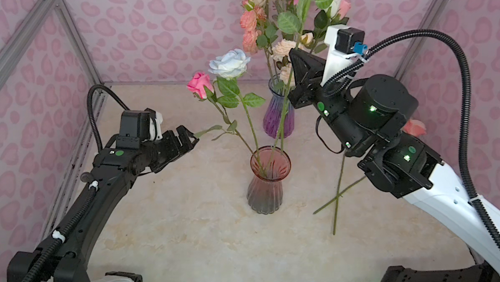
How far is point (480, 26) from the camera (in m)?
0.864
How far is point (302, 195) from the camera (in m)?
0.935
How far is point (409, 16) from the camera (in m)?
1.054
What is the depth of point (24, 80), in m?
0.862
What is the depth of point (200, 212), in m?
0.906
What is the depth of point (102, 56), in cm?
117.4
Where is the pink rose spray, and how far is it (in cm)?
(256, 31), 83.9 cm
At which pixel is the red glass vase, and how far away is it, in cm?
(269, 165), 81.5 cm
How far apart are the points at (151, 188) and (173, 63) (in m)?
0.488
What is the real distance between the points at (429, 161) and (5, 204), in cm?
93.1
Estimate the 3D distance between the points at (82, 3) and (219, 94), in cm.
63.3
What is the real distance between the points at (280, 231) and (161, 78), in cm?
73.4
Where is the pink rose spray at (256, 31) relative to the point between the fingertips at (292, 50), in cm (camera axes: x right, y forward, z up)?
-4.5, 27.4, 10.2
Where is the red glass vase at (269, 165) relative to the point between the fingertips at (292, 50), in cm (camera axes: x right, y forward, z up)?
-1.1, 25.0, -25.3
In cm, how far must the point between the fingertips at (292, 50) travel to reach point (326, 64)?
10.4
